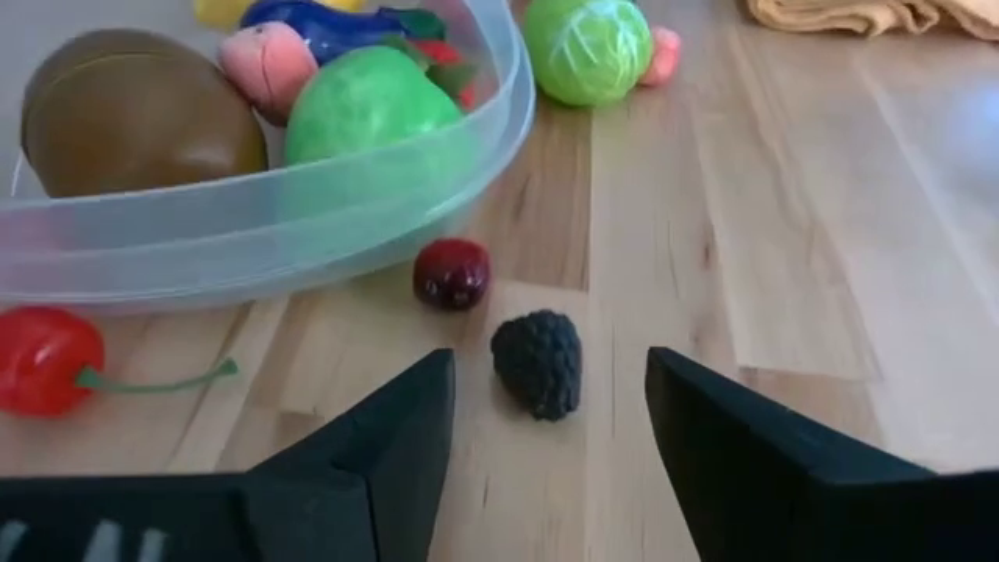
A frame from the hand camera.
distance from camera to the dark blackberry located at <537, 362> in centimeters?
12.4 cm.
How much is the width of the small dark-red berry located at <453, 273> in centimeters?
2.1 cm.
From where this photo was taken, how far away is the small dark-red berry located at <453, 273> in centimeters?
13.9 cm.
